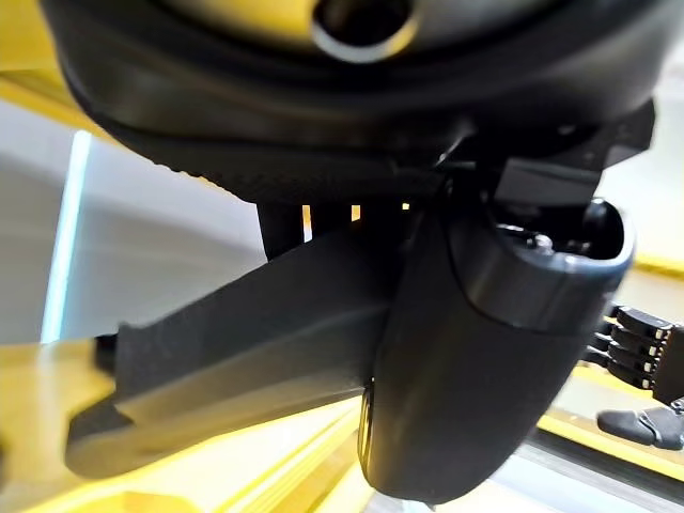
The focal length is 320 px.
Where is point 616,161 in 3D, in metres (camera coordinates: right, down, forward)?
(0.051, -0.022, 0.063)

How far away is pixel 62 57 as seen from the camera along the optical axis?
5.1 cm

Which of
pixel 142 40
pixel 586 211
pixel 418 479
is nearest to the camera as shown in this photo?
pixel 142 40

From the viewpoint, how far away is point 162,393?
4.41 inches

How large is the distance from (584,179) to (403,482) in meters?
0.094

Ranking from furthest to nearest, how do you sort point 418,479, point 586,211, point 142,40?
1. point 418,479
2. point 586,211
3. point 142,40

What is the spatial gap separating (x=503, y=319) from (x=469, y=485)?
64 millimetres

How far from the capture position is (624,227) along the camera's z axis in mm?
65

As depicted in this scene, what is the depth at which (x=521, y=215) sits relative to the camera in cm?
6.7

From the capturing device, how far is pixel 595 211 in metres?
0.070

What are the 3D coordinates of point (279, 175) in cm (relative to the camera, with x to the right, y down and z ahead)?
(-1.6, -2.0, 6.7)

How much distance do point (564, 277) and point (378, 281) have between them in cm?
4.2

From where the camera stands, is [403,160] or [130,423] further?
[130,423]

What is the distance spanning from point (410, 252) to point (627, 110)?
0.045m

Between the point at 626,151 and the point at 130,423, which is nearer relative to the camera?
the point at 626,151

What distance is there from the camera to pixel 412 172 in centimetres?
6.4

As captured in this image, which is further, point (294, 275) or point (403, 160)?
point (294, 275)

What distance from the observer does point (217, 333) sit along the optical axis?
0.344ft

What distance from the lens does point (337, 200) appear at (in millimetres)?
83

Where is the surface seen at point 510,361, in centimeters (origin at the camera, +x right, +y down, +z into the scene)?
(3.3, 1.9, 7.1)

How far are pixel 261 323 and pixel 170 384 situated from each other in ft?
0.136

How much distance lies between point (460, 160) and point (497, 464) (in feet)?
0.275

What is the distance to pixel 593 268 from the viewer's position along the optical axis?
0.061 m
